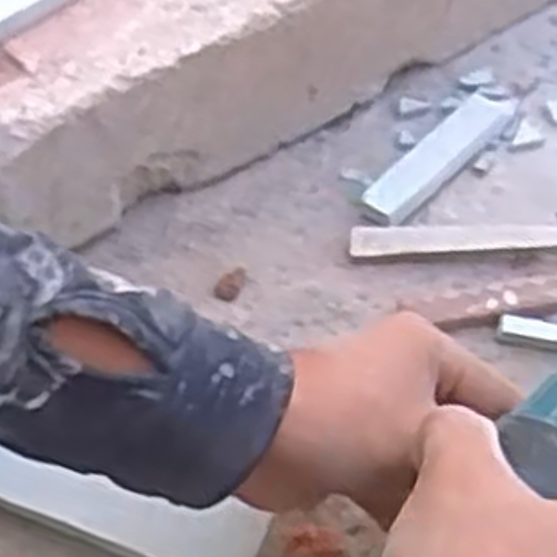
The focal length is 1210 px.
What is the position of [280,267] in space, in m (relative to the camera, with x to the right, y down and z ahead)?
(0.001, -0.006, 0.606)

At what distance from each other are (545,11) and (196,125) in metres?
0.248

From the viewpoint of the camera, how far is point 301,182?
2.104 ft

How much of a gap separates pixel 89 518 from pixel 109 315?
6.40 inches

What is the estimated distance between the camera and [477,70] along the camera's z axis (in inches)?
27.03

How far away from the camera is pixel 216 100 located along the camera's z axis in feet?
1.926

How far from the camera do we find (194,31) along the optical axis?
56.9cm

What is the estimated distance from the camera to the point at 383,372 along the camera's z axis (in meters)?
0.428

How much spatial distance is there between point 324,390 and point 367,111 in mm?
290

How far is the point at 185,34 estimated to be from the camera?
22.29 inches

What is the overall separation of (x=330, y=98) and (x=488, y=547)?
0.364 metres

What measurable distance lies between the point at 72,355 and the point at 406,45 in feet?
1.149

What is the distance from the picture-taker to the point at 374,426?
0.416 meters

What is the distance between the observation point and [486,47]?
0.698 m

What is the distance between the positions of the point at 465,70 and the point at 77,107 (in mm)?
249

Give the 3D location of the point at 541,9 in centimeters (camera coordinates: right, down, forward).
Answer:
(15.8, -16.1, 71.5)

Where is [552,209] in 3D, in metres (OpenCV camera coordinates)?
(0.142, -0.036, 0.625)

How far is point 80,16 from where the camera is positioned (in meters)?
0.577
